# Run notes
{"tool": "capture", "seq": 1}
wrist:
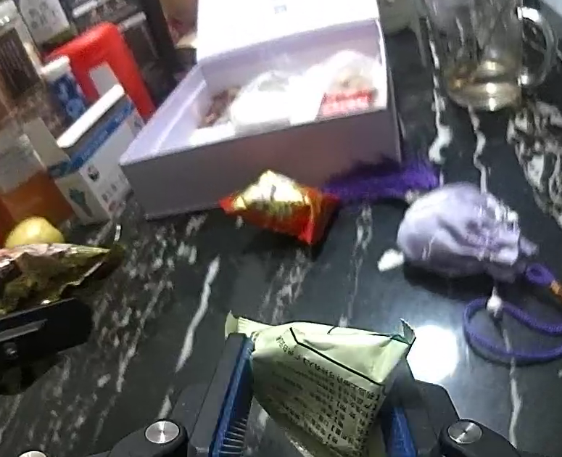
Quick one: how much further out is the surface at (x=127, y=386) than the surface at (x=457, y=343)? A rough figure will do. 46 mm
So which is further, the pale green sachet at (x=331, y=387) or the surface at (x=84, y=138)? the surface at (x=84, y=138)
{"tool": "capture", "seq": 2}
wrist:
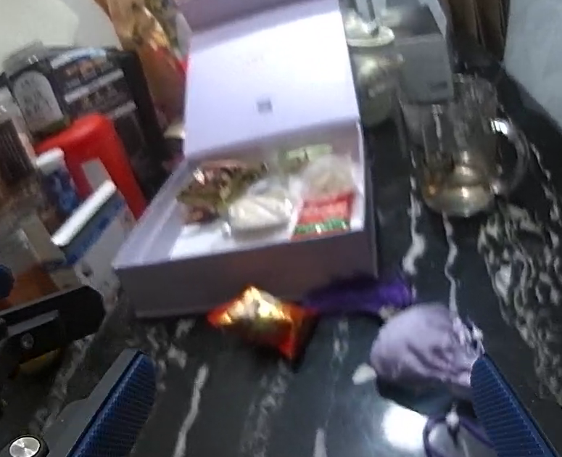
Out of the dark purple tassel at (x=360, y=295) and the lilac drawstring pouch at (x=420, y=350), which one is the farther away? the dark purple tassel
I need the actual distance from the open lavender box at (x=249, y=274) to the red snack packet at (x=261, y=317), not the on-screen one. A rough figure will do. 55 mm
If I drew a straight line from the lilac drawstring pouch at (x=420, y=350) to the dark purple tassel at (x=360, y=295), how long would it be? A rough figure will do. 95 mm
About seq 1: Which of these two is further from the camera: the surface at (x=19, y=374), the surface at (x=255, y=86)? the surface at (x=255, y=86)
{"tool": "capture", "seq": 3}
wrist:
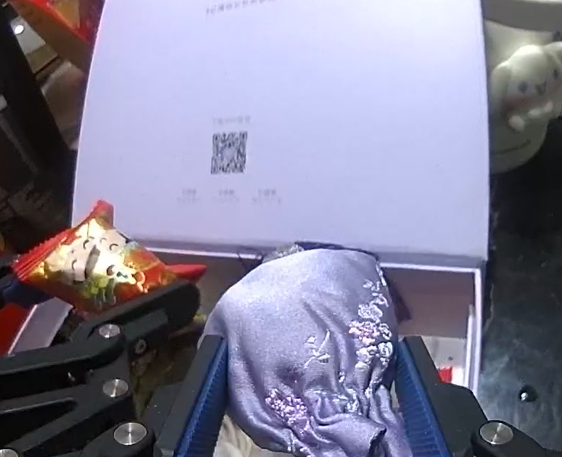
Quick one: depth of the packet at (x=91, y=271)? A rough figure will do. 159 mm
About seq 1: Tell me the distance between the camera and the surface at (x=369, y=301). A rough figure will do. 243 mm
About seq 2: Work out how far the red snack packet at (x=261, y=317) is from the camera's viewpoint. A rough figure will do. 306 mm
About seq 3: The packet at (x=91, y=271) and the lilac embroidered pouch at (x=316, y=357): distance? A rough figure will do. 98 mm
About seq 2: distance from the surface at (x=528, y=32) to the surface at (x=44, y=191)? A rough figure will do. 925 mm
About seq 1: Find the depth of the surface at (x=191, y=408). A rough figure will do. 88 mm
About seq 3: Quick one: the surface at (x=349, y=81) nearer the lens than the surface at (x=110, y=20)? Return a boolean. true
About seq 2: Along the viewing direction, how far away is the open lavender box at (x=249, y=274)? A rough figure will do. 354 mm
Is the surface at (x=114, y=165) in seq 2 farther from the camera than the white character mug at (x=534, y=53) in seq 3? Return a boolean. true
